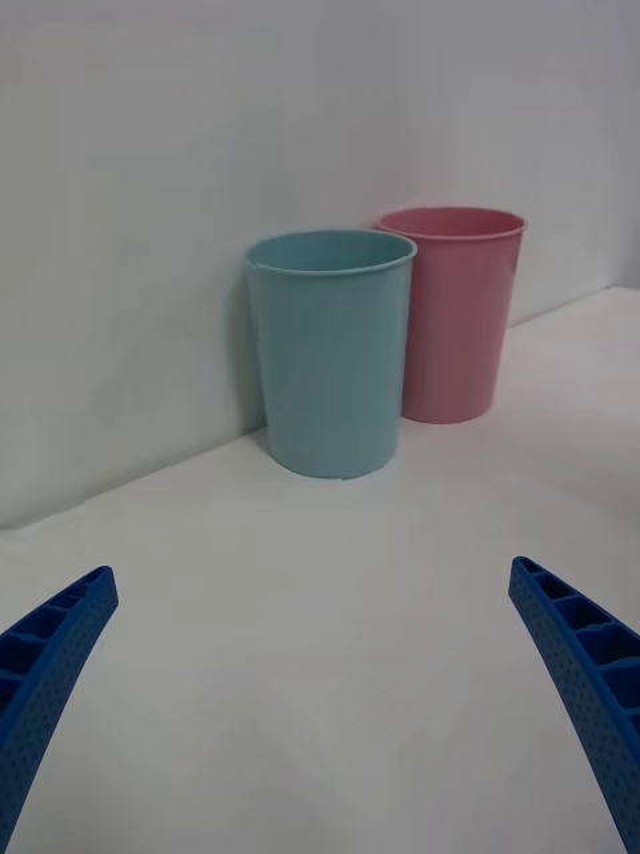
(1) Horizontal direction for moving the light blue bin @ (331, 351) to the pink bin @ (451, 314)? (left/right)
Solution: Right
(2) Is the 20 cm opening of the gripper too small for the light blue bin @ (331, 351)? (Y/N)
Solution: N
